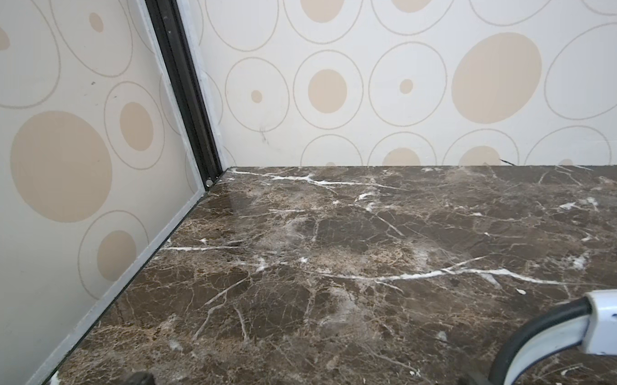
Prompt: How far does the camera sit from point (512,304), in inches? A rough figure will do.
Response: 9

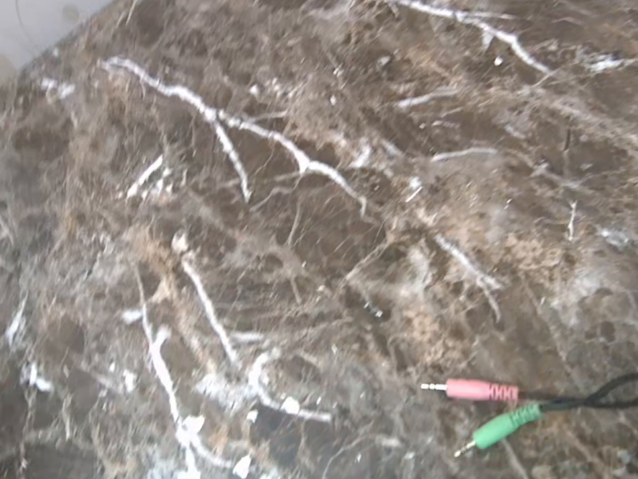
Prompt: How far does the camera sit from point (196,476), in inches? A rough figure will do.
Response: 9

